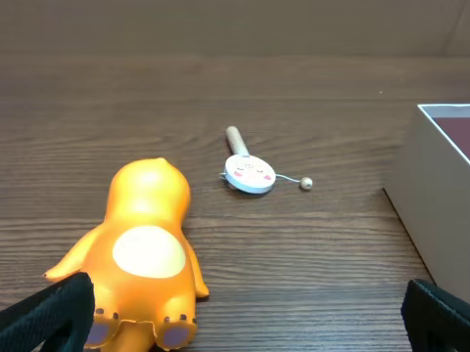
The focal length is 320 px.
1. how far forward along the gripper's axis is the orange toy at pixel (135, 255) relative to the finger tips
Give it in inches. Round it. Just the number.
2
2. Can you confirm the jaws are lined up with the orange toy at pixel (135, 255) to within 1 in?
No.
